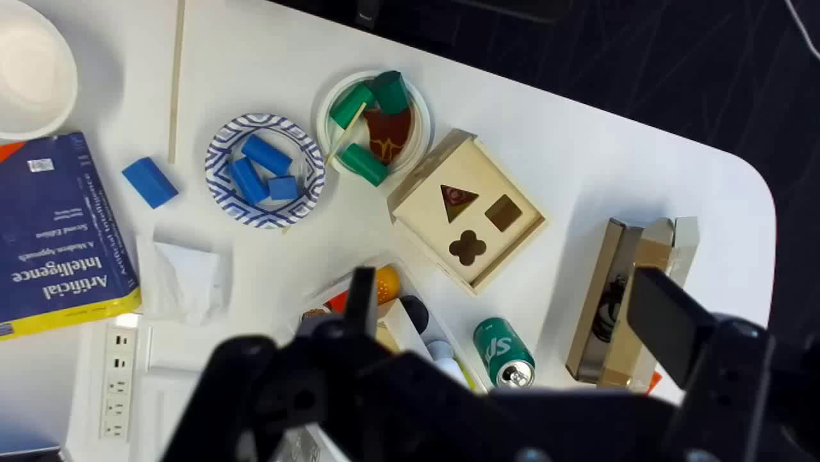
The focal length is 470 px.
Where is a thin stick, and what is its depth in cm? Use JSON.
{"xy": [175, 83], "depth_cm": 60.7}
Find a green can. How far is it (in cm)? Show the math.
Pixel: (503, 350)
Edge pixels: (482, 363), (525, 344)
Size in the image = sqrt((525 - 482)^2 + (363 - 344)^2) = 47 px
Actual size ≈ 6.9 cm
Depth = focal length * actual size / size in the image = 470 * 6.9 / 47 = 69.0 cm
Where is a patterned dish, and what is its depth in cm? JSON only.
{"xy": [217, 174], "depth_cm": 62.0}
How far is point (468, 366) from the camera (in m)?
0.765
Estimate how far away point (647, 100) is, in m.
1.443
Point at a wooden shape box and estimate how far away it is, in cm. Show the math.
Pixel: (471, 215)
Edge pixels: (420, 165), (511, 254)
Size in the image = sqrt((511 - 420)^2 + (254 - 165)^2) = 127 px
Actual size ≈ 17.9 cm
Depth = focal length * actual size / size in the image = 470 * 17.9 / 127 = 66.2 cm
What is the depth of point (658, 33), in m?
1.400
